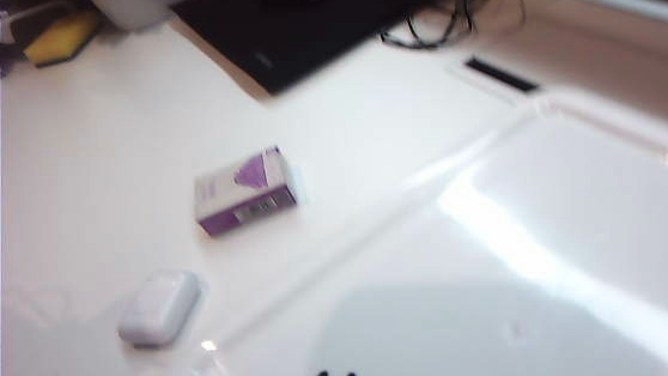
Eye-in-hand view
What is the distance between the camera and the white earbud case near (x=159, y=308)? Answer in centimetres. 37.1 centimetres
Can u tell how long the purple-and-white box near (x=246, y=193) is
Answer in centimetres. 7.9 centimetres
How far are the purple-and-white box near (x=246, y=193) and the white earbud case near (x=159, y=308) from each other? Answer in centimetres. 10.4 centimetres
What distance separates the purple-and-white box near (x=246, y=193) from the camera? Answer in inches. 16.7 inches
